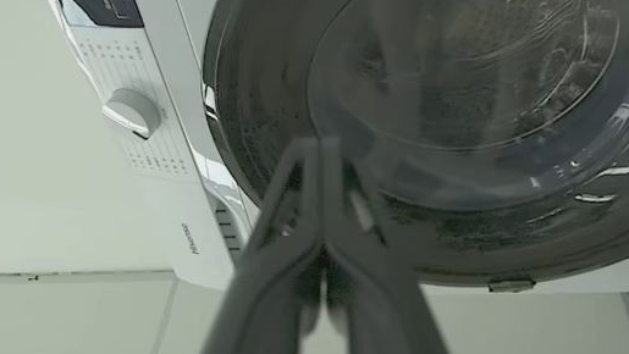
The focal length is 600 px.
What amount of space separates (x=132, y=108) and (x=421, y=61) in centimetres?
28.2

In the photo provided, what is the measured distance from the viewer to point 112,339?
155.5 centimetres

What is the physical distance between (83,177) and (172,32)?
3.167 feet

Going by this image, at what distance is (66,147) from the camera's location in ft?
4.347

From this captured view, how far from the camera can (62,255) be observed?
1.596 meters

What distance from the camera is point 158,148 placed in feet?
2.062

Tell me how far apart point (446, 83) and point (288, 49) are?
17.1 centimetres

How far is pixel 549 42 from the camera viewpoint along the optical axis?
1.777 ft

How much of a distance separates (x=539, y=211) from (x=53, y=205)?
120.1 centimetres

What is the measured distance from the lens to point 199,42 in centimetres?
52.8

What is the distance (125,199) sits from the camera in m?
1.422

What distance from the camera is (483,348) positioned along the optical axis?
1.479m

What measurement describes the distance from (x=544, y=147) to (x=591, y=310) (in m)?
1.029

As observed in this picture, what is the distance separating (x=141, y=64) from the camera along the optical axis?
0.558m

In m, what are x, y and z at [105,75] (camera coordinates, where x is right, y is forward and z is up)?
(-0.203, 0.577, 0.100)

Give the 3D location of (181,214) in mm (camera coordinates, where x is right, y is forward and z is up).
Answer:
(-153, 692, -41)

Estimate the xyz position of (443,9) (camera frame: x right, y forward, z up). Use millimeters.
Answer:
(113, 519, 148)

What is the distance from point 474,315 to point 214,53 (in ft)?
4.086
